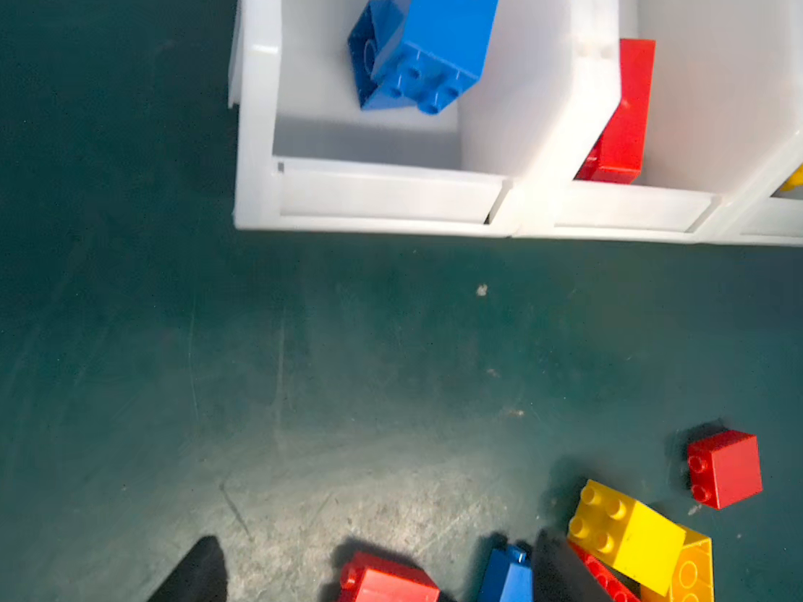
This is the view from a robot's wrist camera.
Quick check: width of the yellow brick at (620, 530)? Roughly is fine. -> Approximately 32 millimetres.
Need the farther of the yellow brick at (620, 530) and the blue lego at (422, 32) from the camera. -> The yellow brick.
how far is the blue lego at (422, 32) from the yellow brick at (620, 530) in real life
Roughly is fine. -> Approximately 230 millimetres.
